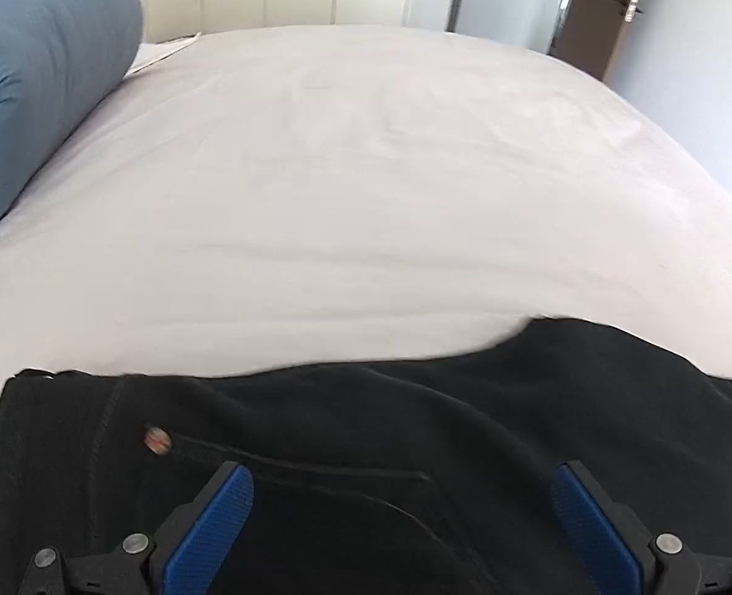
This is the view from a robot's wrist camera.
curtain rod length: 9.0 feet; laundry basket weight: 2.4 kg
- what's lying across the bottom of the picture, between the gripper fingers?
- it's a dark piece of clothing that looks like a pair of jeans.
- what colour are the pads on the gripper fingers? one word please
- blue
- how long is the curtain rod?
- 9.0 feet
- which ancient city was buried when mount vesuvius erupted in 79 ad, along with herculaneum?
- pompeii
- Camera-to-bed located at column 388, row 187 range, in mm?
- 329 millimeters
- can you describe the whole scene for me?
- a gripper with two padded fingers is held over a dark garment with a stitched pocket, laid on a bed with a pale sheet. a rounded blue-grey cushion or bolster sits on the left, and a pale wall and part of a doorway show in the background.
